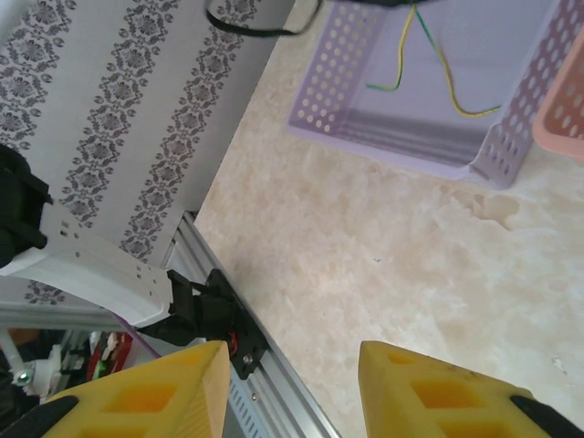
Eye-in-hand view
Work out which of the spot at pixel (331, 420) and the spot at pixel (552, 316) is closer to the camera. Answer in a sentence. The spot at pixel (331, 420) and the spot at pixel (552, 316) differ in depth, and the closer of them is the spot at pixel (552, 316).
camera to the spot at pixel (208, 421) distance pls
Answer in cm. Answer in a sentence. The depth at the spot at pixel (208, 421) is 7.6 cm.
What distance separates the spot at pixel (108, 199) from the camera in cm? Answer in a sentence. The camera is separated from the spot at pixel (108, 199) by 70.4 cm.
